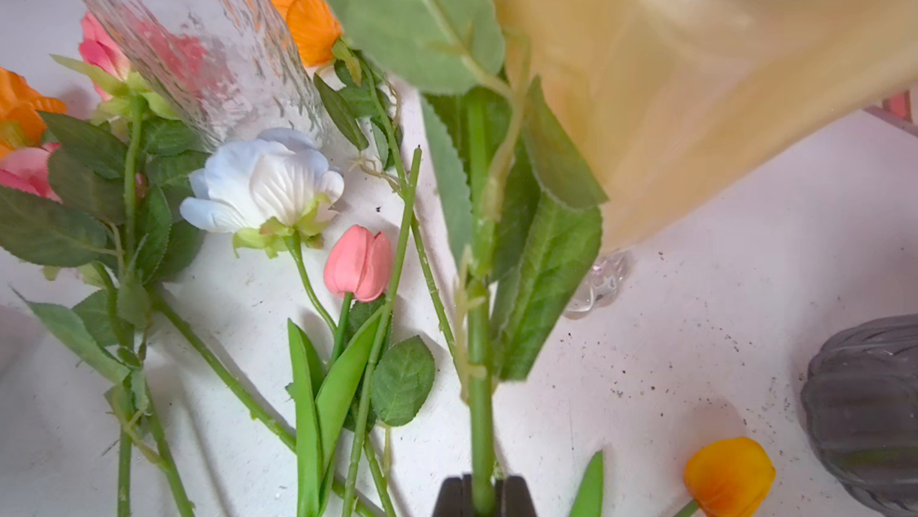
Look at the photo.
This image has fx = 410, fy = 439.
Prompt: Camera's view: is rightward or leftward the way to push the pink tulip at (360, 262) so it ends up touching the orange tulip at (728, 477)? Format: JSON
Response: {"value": "rightward"}

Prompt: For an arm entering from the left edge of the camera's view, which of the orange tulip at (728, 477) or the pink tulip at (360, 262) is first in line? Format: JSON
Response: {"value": "the pink tulip"}

